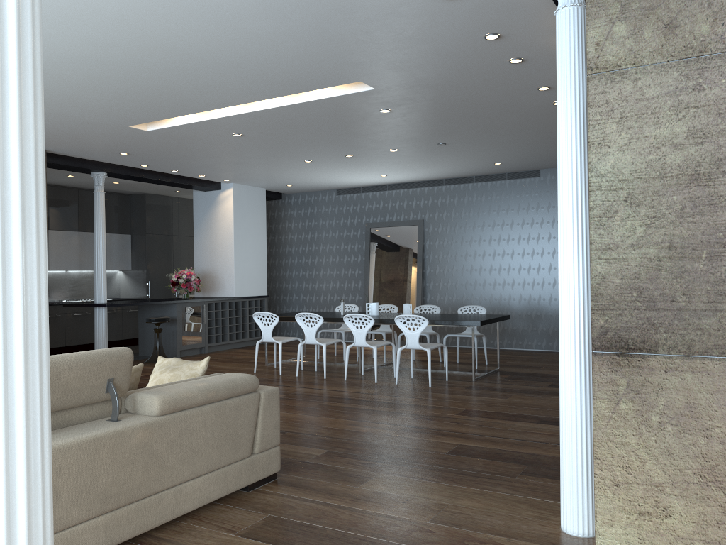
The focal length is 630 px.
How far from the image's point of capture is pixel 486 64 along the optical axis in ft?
16.9

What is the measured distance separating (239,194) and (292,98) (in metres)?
5.48

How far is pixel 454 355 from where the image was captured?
10.0m

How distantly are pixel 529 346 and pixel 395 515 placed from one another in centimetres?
758

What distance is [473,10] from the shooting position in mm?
4072

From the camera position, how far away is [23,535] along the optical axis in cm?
58

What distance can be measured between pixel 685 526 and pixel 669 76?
1.53 metres

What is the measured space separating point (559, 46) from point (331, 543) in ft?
8.83

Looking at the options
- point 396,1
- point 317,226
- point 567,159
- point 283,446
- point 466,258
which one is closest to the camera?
point 567,159

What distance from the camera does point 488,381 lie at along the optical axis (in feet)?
24.7

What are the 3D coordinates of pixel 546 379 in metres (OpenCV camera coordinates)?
(2.22, 1.29, 7.61)

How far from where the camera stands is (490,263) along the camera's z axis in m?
10.8

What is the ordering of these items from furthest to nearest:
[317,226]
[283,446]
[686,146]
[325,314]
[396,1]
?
[317,226]
[325,314]
[283,446]
[396,1]
[686,146]

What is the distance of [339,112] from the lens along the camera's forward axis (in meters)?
6.57

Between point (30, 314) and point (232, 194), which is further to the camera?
point (232, 194)

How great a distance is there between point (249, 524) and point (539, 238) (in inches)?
321

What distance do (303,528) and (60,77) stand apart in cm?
424

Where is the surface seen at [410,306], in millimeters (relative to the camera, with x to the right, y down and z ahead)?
(639, 459, 8393)

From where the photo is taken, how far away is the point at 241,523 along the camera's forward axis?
3305 mm

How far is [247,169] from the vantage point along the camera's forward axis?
999 cm

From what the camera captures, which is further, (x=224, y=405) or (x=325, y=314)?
(x=325, y=314)

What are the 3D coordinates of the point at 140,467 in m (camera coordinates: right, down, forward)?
(-1.09, 0.95, 3.06)

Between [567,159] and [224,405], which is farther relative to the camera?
[224,405]
